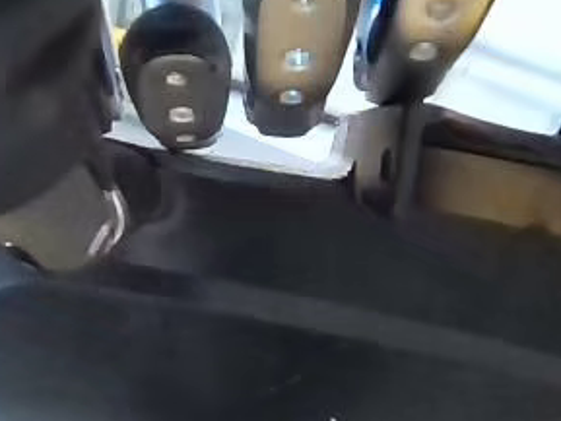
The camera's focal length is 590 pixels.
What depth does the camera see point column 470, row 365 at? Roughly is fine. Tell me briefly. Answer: That's 17 cm.
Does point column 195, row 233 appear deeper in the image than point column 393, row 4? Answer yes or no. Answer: Yes.
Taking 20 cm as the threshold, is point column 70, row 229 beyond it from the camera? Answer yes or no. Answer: No.
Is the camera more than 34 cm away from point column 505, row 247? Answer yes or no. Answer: No.
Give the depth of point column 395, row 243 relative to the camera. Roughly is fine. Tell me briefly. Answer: I'd say 16 cm.
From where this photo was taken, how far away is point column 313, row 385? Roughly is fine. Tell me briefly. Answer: Roughly 17 cm from the viewpoint.
